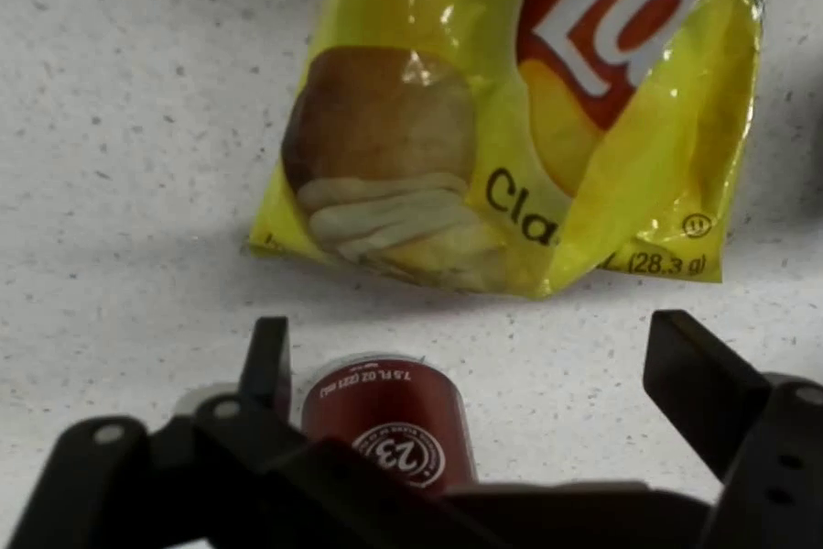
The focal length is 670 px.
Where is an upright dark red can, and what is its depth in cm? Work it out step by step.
Position in the image: (383, 423)
Opposite edges: (321, 377), (472, 450)
Size in pixels = sqrt((472 - 321)^2 + (450 - 377)^2) = 168 px
Real size: about 5.4 cm
Distance = focal length * real size / size in pixels = 670 * 5.4 / 168 = 21.5 cm
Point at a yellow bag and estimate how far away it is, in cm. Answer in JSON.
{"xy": [512, 135], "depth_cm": 12.4}
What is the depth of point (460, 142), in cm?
12.8
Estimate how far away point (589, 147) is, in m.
0.114
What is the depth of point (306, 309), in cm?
21.1
